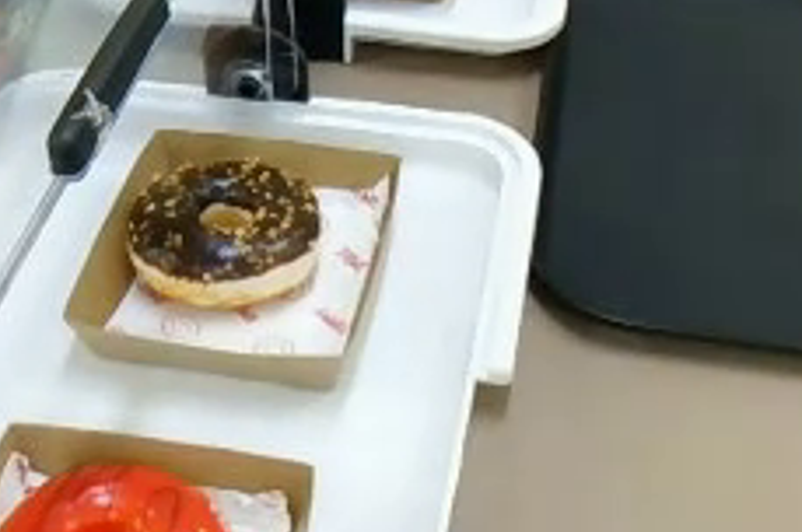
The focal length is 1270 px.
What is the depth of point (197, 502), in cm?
48.5
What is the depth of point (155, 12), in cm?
42.4
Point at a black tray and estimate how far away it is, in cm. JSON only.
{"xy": [765, 162], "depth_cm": 65.7}
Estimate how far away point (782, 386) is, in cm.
54.6
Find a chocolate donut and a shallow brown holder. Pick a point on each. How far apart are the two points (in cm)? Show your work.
Chocolate donut: pixel (225, 232), depth ≈ 60.0 cm
Shallow brown holder: pixel (327, 166), depth ≈ 64.5 cm
Gap in the image plane ≈ 6.3 cm
Depth gap = 64.5 - 60.0 = 4.5 cm
Total distance = √(gap in the image plane² + depth gap²) = √(6.3² + 4.5²) = 7.7 cm
